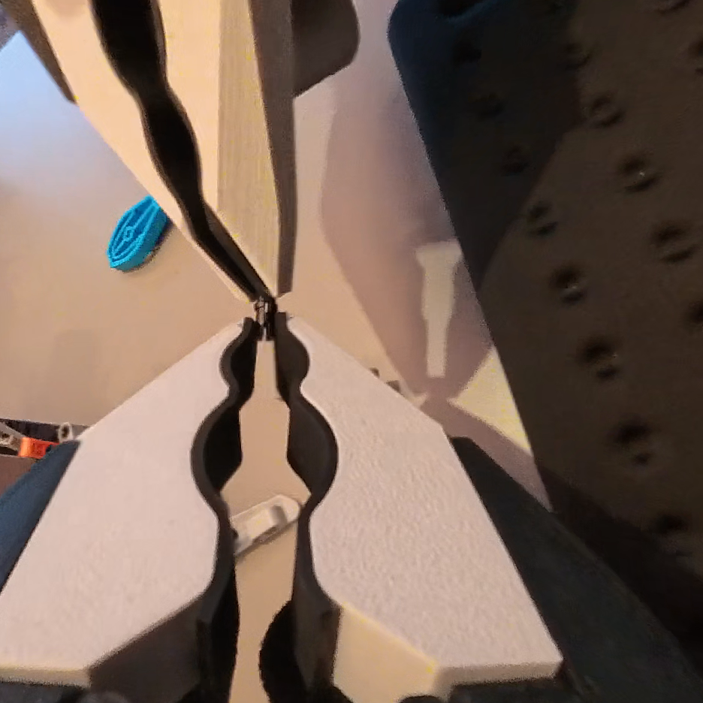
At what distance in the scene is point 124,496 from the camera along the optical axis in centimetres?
7.9

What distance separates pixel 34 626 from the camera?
0.061 metres

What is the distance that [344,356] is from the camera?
0.382 feet

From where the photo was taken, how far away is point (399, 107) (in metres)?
0.236

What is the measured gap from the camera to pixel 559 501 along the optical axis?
0.161 m

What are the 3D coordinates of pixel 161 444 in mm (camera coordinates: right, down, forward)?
(-30, 15, 90)

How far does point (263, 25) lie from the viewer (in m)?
0.115

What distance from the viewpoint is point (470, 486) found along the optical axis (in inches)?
3.48

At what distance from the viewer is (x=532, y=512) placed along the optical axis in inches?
3.33

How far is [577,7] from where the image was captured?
0.190 metres
